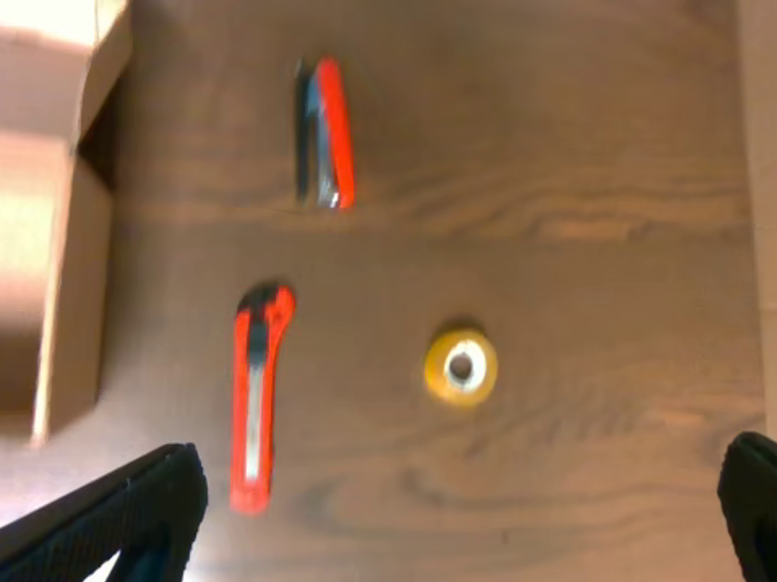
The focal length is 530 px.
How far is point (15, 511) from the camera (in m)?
0.306
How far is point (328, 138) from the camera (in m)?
0.373
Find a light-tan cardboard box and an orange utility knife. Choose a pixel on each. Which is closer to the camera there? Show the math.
Light-tan cardboard box: pixel (33, 55), depth ≈ 30.2 cm
Orange utility knife: pixel (260, 321), depth ≈ 35.6 cm
Compare the depths: 30.2 < 35.6
Closer to the camera: light-tan cardboard box
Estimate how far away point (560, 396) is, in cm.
45.8
